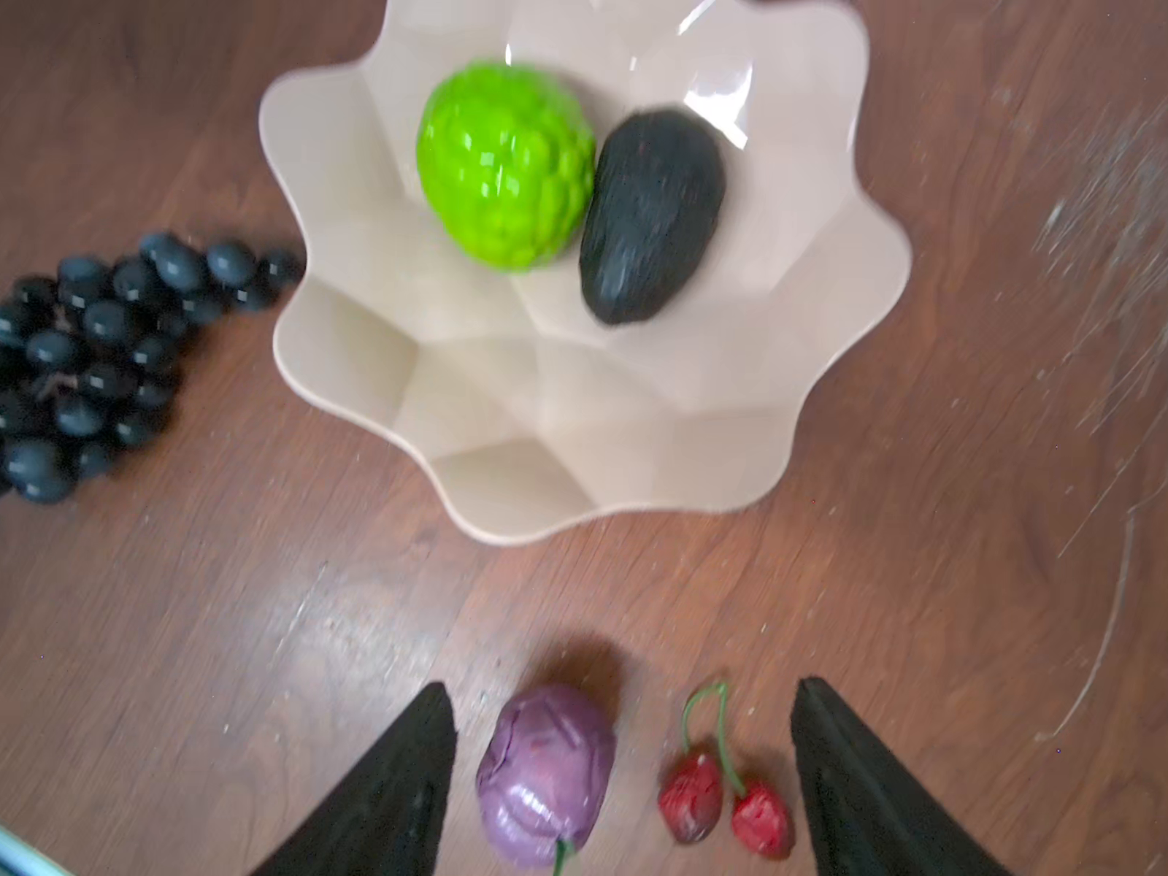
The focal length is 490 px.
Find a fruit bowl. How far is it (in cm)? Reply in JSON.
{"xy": [557, 417], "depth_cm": 23.0}
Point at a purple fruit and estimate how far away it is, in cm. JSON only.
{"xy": [547, 761], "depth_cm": 18.9}
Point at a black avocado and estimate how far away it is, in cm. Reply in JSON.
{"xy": [659, 177], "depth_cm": 20.1}
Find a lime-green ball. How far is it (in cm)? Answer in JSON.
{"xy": [503, 135], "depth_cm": 18.2}
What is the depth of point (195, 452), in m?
0.250
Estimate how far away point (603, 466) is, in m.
0.209
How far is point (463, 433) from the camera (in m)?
0.210
